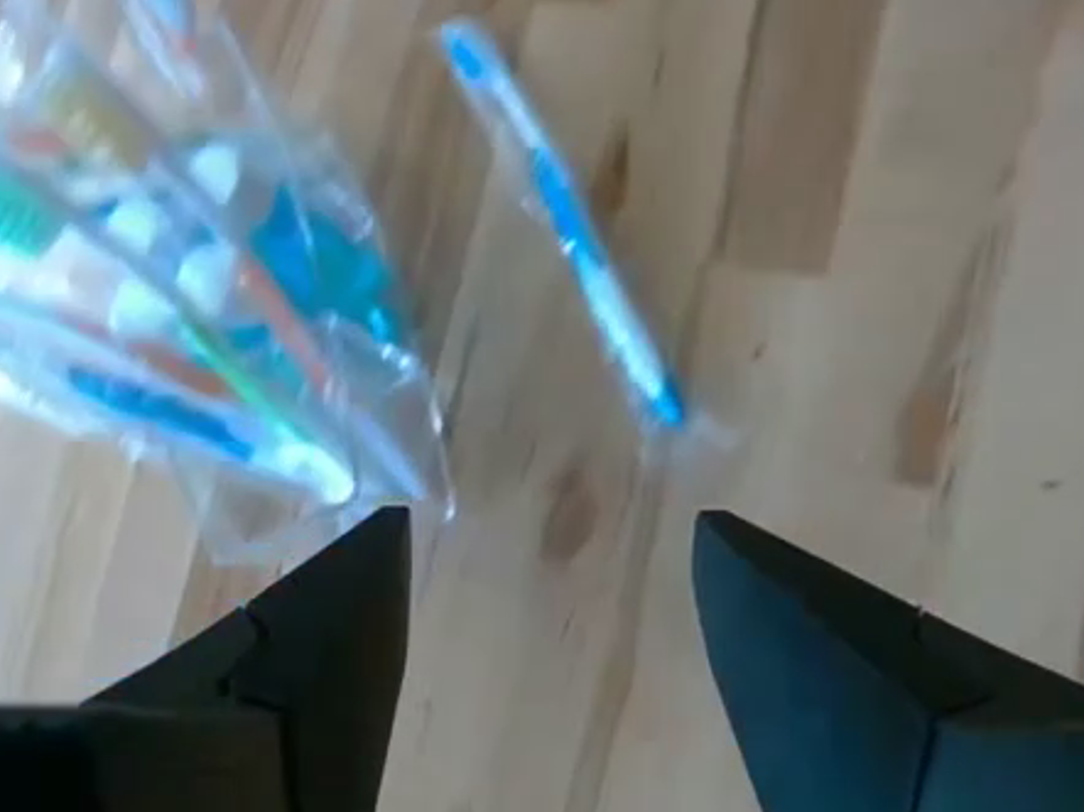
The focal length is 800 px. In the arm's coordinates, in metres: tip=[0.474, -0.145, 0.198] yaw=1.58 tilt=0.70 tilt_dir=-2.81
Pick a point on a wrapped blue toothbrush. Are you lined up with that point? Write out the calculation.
Wrapped blue toothbrush: at (572, 251)
Spot straight below the gripper: (642, 626)
Offset right in the image ≈ -0.015 m
Offset up in the image ≈ 0.135 m
Image right, in the arm's axes = (cos(yaw), sin(yaw)) = (cos(1.58), sin(1.58)) = (-0.009, 1.000)
Image up, in the arm's axes = (-sin(yaw), cos(yaw)) = (-1.000, -0.009)
Move = offset right × image right + offset up × image up = -0.015 × (-0.009, 1.000) + 0.135 × (-1.000, -0.009) = (-0.135, -0.016) m
Goal = tip + move = (0.474, -0.145) + (-0.135, -0.016) = (0.339, -0.161) m
Length of the move = √((-0.135)² + (-0.016)²) = 0.136 m
Lined up (within 0.02 m)? 0.136 ≥ 0.02, so no
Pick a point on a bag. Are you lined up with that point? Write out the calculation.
Bag: at (106, 263)
Spot straight below the gripper: (642, 626)
Offset right in the image ≈ -0.115 m
Offset up in the image ≈ 0.083 m
Image right, in the arm's axes = (cos(yaw), sin(yaw)) = (cos(1.58), sin(1.58)) = (-0.009, 1.000)
Image up, in the arm's axes = (-sin(yaw), cos(yaw)) = (-1.000, -0.009)
Move = offset right × image right + offset up × image up = -0.115 × (-0.009, 1.000) + 0.083 × (-1.000, -0.009) = (-0.082, -0.116) m
Goal = tip + move = (0.474, -0.145) + (-0.082, -0.116) = (0.392, -0.261) m
Length of the move = √((-0.082)² + (-0.116)²) = 0.142 m
Lined up (within 0.02 m)? 0.142 ≥ 0.02, so no
